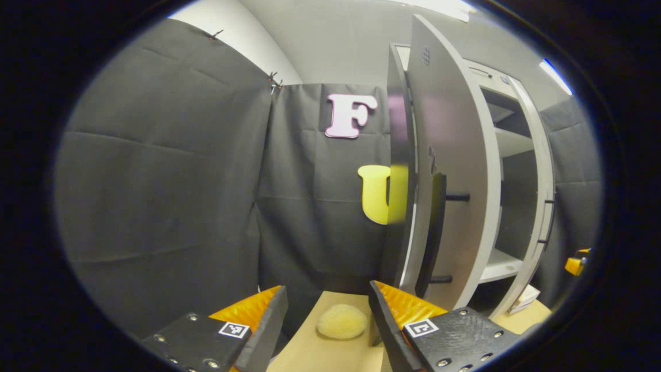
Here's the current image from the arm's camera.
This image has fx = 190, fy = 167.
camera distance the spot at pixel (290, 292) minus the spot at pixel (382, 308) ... 78.7 cm
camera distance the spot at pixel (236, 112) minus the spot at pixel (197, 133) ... 20.0 cm
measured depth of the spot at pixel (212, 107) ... 61.8 cm
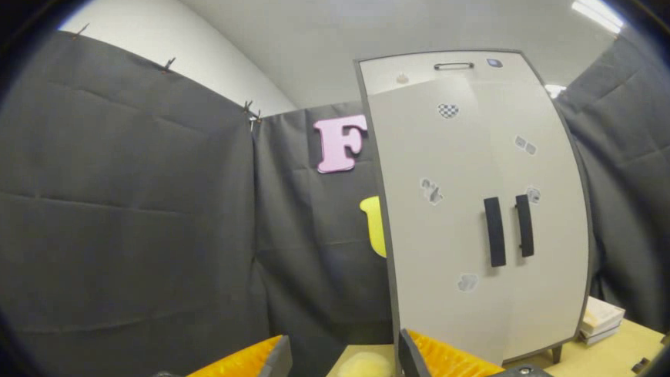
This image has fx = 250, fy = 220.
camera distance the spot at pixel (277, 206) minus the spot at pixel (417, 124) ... 70.7 cm
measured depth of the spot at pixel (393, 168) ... 55.8 cm
